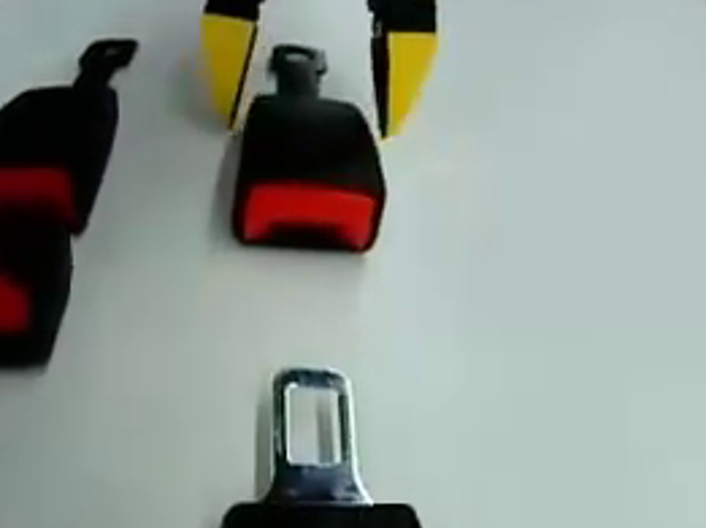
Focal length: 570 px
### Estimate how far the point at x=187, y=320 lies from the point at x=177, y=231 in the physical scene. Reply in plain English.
Going straight from the point at x=177, y=231 to the point at x=187, y=320 covers 4.1 centimetres.

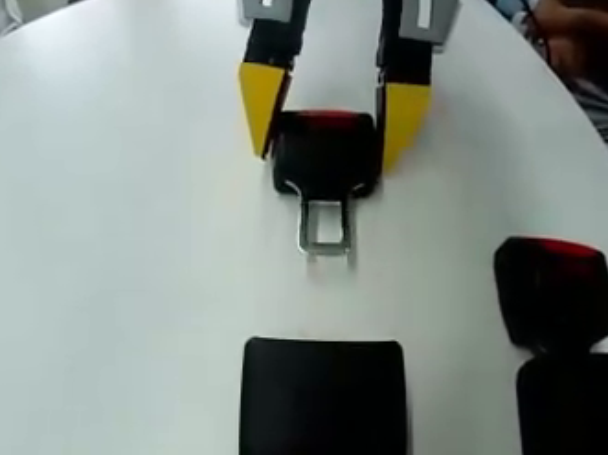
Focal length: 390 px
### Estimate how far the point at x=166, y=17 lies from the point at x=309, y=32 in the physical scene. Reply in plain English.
Going straight from the point at x=309, y=32 to the point at x=166, y=17 covers 17.4 centimetres.

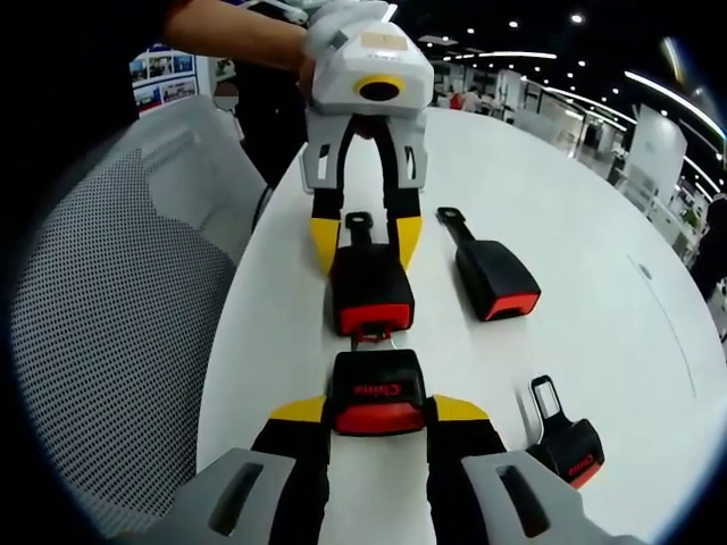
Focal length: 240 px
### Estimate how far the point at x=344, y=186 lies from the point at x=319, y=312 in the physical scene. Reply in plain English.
Going straight from the point at x=319, y=312 to the point at x=344, y=186 covers 21.2 centimetres.

